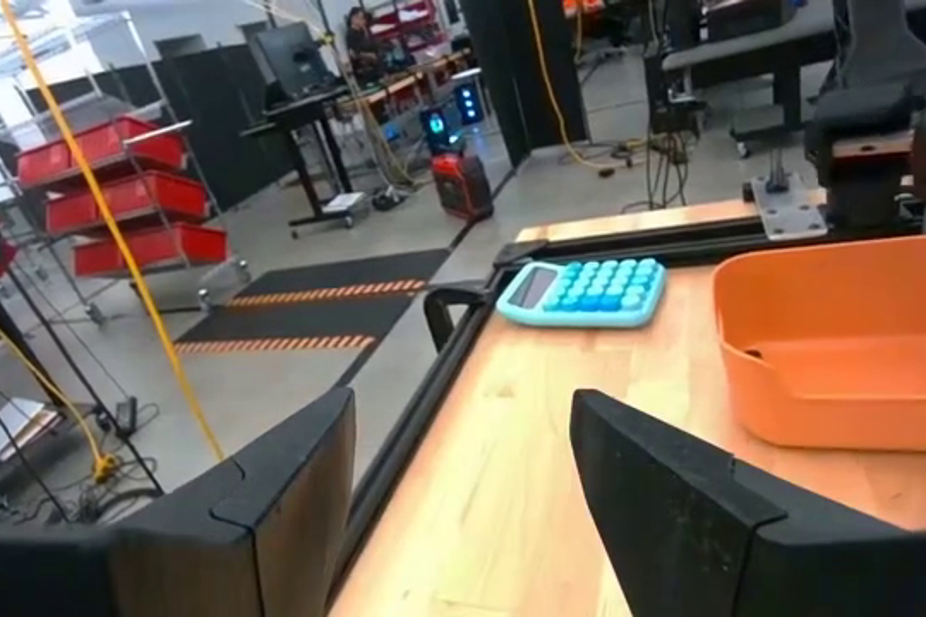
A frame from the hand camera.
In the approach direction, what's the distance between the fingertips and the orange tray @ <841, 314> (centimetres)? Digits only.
28.8

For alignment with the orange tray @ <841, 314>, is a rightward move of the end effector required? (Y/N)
Y.

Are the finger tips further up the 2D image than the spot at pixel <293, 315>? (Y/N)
N.

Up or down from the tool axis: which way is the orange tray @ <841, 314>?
down

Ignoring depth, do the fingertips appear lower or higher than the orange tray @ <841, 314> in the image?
Lower.

